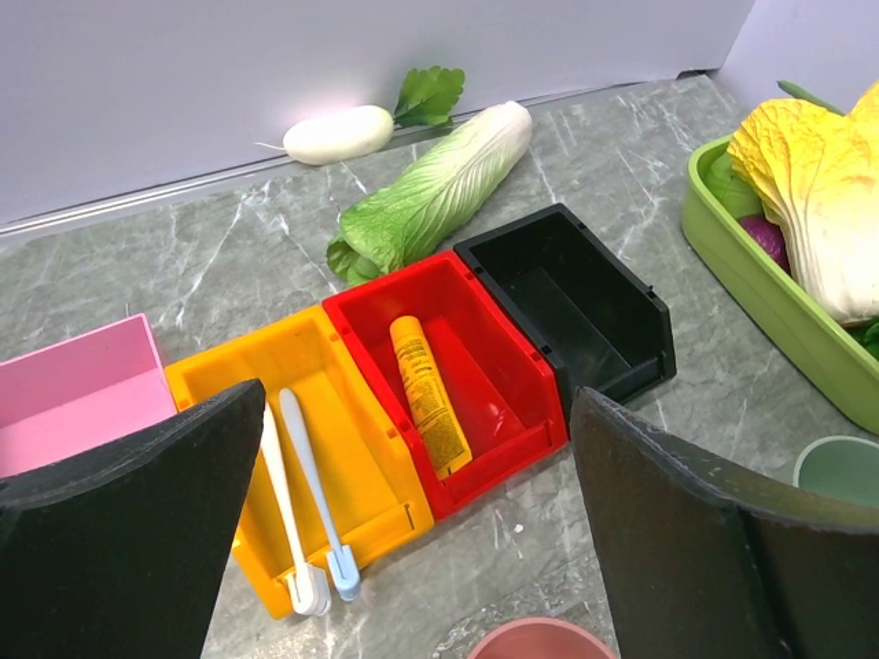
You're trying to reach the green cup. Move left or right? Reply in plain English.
To reach the green cup, the hand has to go right.
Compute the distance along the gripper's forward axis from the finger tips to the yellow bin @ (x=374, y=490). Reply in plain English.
The forward distance from the fingertips along the gripper's pointing direction to the yellow bin is 3.3 in.
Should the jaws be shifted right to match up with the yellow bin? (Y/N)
N
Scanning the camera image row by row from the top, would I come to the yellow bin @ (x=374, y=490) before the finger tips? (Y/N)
N.
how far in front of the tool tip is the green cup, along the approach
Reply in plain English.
To be level with the green cup, the gripper must still advance 2.8 in.
